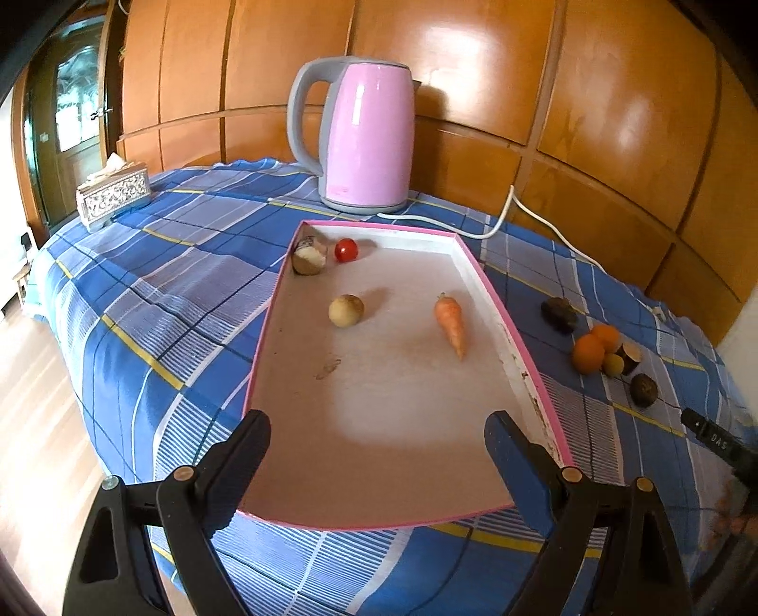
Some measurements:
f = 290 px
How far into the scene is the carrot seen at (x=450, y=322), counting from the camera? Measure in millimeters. 230 millimeters
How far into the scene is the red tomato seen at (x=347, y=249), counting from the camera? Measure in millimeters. 288 millimeters
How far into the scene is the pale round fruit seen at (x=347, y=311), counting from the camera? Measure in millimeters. 215 millimeters
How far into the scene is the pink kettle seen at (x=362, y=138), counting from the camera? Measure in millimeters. 329 millimeters
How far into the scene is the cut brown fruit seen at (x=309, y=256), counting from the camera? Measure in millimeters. 259 millimeters
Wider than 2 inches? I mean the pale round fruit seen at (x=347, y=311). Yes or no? no
